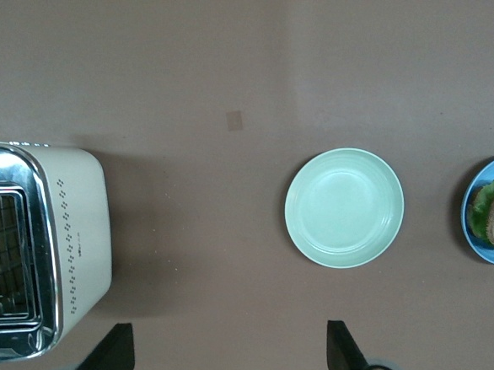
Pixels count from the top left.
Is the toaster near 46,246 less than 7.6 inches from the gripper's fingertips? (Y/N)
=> N
